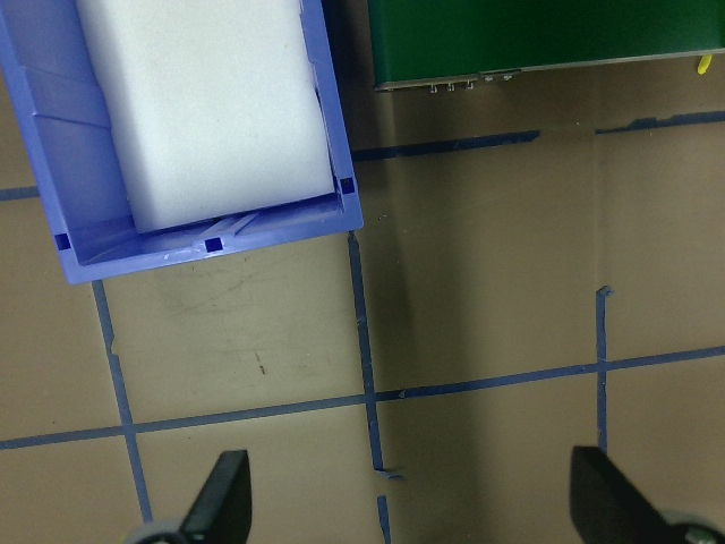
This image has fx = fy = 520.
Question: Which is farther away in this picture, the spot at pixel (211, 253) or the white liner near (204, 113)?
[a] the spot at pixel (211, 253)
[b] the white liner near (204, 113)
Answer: b

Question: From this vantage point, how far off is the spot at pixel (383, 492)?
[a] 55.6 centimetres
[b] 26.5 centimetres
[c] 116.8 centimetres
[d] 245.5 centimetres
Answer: a

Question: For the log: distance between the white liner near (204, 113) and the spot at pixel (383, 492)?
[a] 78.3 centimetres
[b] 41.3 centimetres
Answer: b

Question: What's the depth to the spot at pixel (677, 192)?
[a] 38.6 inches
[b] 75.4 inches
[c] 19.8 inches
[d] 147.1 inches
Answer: c

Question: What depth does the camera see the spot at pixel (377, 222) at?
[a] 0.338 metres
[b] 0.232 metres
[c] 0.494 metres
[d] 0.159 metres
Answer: c

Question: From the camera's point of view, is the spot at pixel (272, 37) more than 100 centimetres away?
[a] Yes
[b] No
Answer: b

